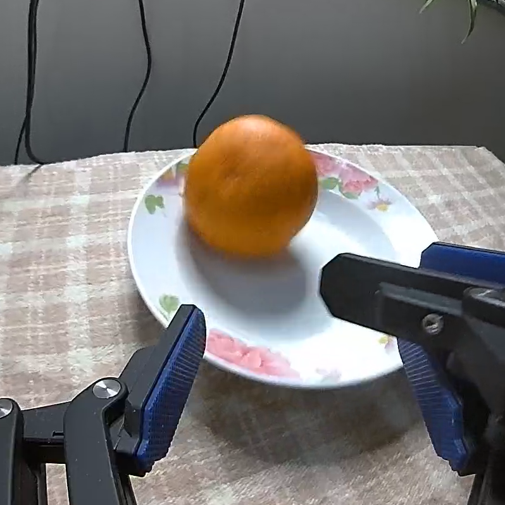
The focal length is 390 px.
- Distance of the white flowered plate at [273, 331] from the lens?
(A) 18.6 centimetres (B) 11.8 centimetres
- A
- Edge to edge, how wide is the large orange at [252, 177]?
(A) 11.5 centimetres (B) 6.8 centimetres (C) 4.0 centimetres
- B
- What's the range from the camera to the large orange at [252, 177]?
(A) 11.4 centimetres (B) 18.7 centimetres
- B
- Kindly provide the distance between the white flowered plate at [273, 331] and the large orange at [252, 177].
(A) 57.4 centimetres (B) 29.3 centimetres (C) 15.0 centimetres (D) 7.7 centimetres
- D
